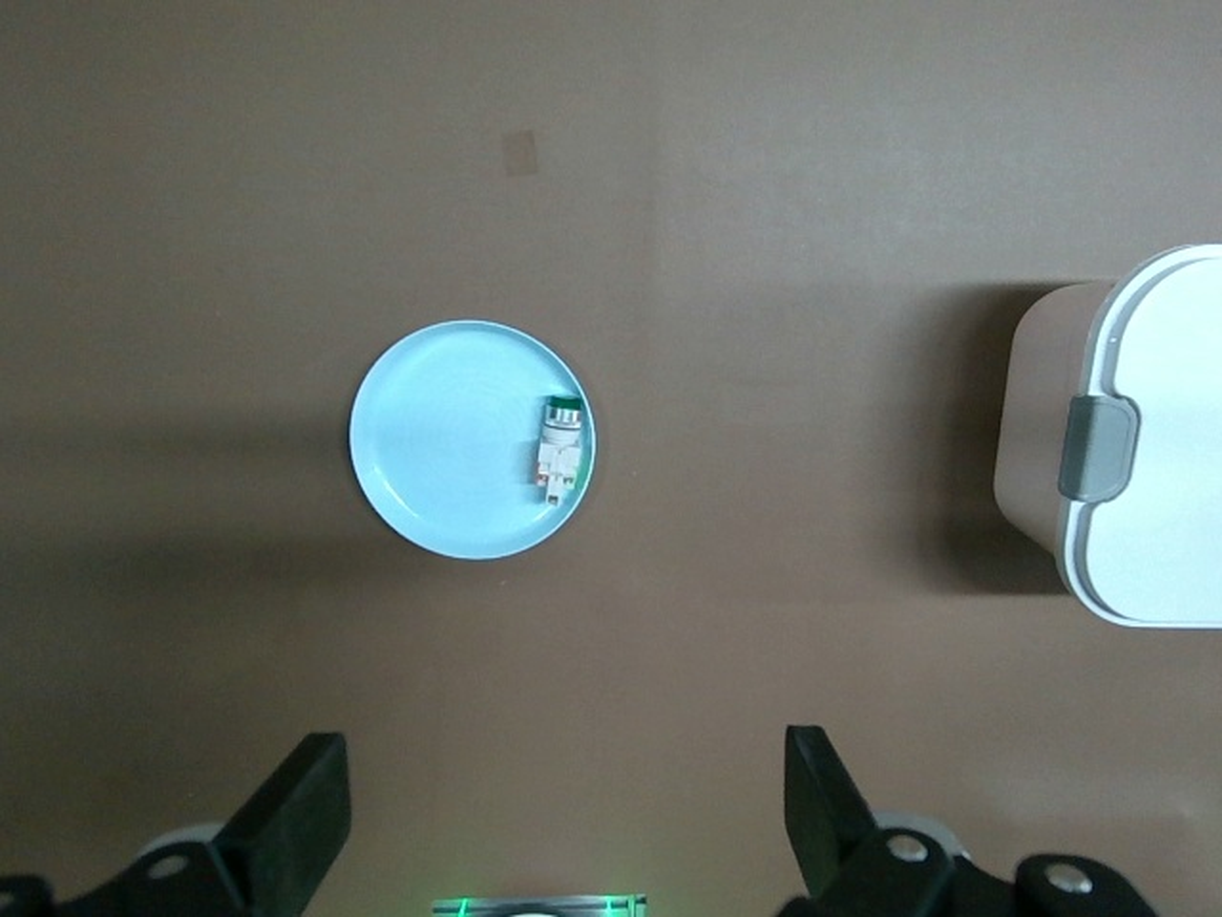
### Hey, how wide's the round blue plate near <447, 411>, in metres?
Approximately 0.19 metres

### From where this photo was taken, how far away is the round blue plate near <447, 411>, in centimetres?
Approximately 57 centimetres

